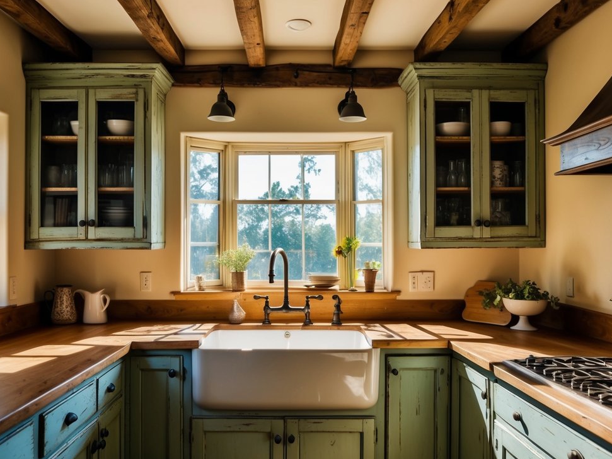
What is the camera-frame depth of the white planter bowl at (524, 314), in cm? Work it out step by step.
Edges: (503, 304), (547, 304)
Real span across the view ~ 24.0 cm
Span in the image = 547 - 503 = 44 px
Focal length ~ 490 px
Distance from the camera = focal length * real span / span in the image = 490 * 24.0 / 44 = 267.3 cm
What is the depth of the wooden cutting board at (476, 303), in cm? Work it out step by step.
Edges: (461, 314), (511, 315)
Real span across the view ~ 30.2 cm
Span in the image = sqrt((511 - 461)**2 + (315 - 314)**2) = 50 px
Distance from the camera = focal length * real span / span in the image = 490 * 30.2 / 50 = 296.0 cm
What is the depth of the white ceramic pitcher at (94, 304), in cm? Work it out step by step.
Edges: (75, 293), (105, 293)
Real span across the view ~ 18.3 cm
Span in the image = 105 - 75 = 30 px
Distance from the camera = focal length * real span / span in the image = 490 * 18.3 / 30 = 298.9 cm
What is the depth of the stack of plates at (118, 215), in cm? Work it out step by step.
Edges: (100, 216), (132, 216)
Real span across the view ~ 18.3 cm
Span in the image = 132 - 100 = 32 px
Distance from the camera = focal length * real span / span in the image = 490 * 18.3 / 32 = 280.2 cm
